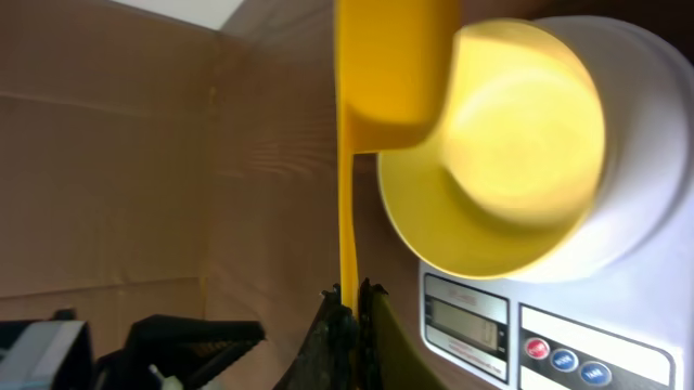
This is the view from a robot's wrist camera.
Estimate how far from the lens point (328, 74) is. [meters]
0.426
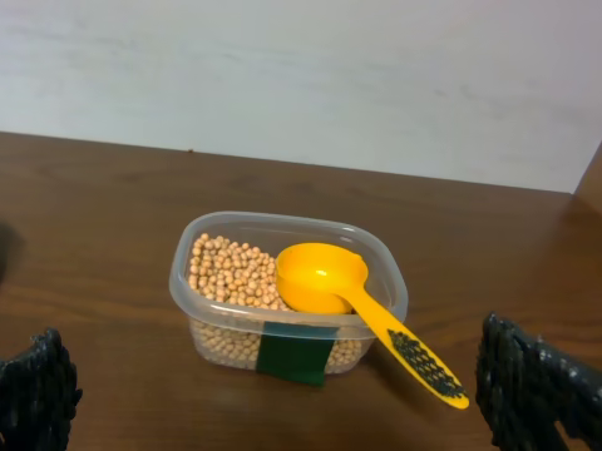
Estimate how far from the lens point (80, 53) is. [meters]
0.506
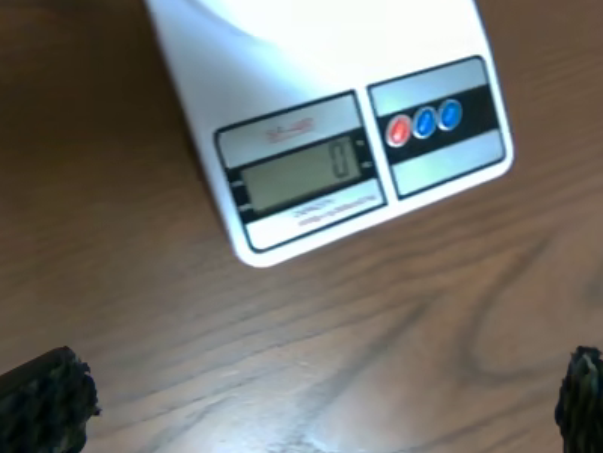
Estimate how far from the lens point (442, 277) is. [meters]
0.252
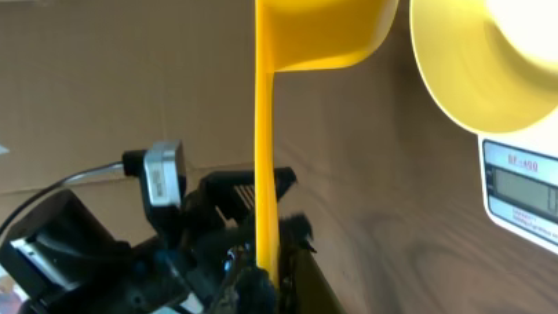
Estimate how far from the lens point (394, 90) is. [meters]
0.451
